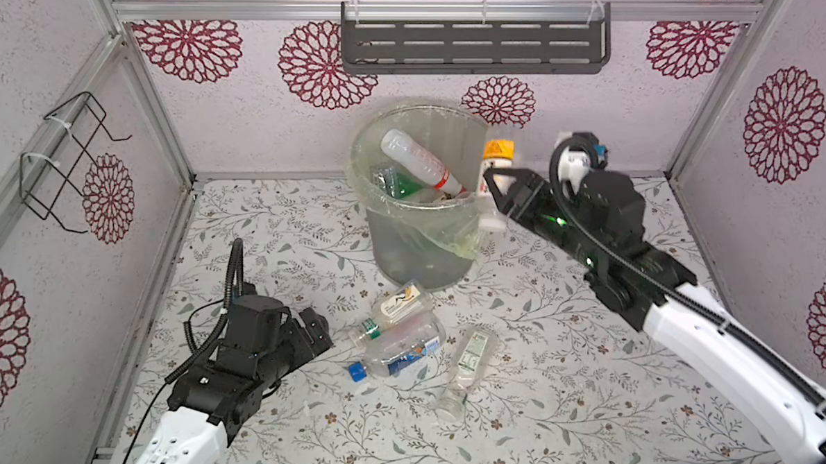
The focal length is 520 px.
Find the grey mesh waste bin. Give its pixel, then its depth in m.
(412, 259), 1.033 m
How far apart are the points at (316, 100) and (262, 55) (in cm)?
14.9
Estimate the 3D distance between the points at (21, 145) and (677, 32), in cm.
114.9
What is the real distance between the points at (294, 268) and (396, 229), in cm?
28.1
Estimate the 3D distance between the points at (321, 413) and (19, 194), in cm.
55.4
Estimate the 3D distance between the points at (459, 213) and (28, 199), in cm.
61.2
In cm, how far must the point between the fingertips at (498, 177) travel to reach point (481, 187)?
3.8
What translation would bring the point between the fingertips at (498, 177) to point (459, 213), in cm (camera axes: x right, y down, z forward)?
-5.1, 5.0, 6.1
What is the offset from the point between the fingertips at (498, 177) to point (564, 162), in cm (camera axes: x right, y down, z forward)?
7.1, -1.2, -8.0
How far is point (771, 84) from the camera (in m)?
0.964
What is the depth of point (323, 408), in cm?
88.4
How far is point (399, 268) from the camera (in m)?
1.031
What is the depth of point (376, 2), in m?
0.930
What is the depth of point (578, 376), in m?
0.922
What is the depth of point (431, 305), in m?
1.006
